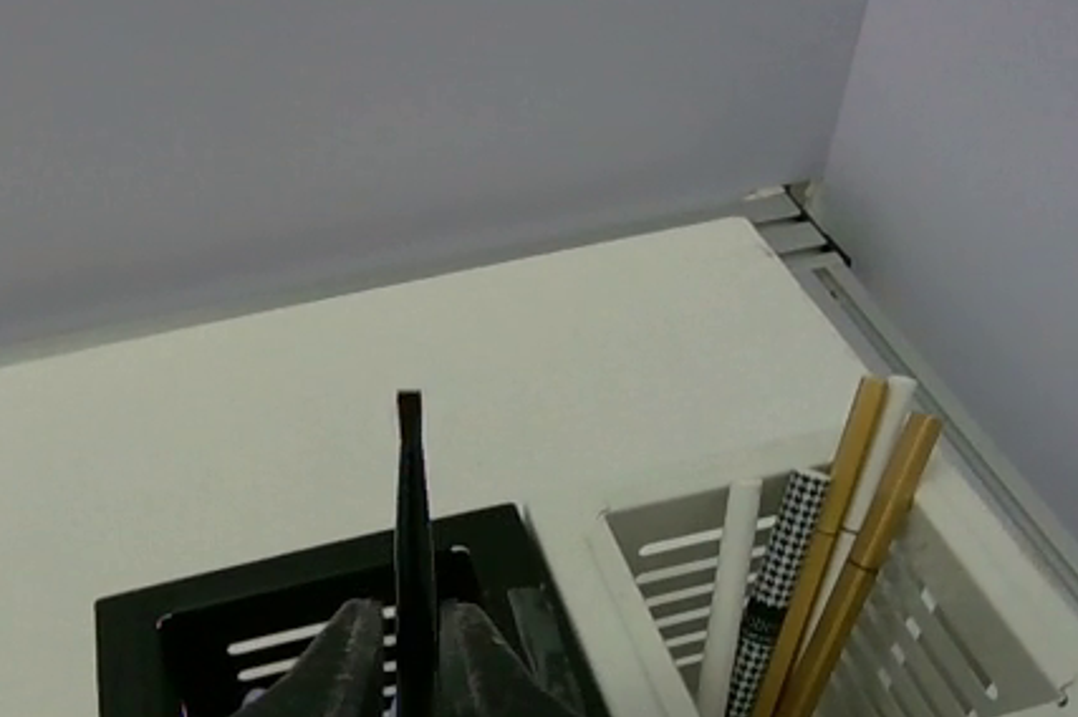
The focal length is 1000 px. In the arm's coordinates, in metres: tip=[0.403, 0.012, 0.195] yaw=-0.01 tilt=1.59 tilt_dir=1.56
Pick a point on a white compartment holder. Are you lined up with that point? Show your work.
White compartment holder: pixel (947, 680)
Spot straight below the gripper: (408, 625)
Error right in the picture: about 0.125 m
Error up in the picture: about 0.042 m (as if seen from straight overhead; perspective puts the point's pixel below the landing spot)
Picture right, in the arm's axes = (cos(yaw), sin(yaw)) = (cos(-0.01), sin(-0.01)) = (1.000, -0.010)
Picture up, in the arm's axes = (-sin(yaw), cos(yaw)) = (0.010, 1.000)
Move = error right * picture right + error up * picture up = 0.125 * (1.000, -0.010) + 0.042 * (0.010, 1.000) = (0.125, 0.041) m
New position = tip + move = (0.403, 0.012) + (0.125, 0.041) = (0.528, 0.053) m
Distance to move = sqrt(0.125^2 + 0.041^2) = 0.132 m
Lined up (within 0.02 m)? 0.132 >= 0.02, so no
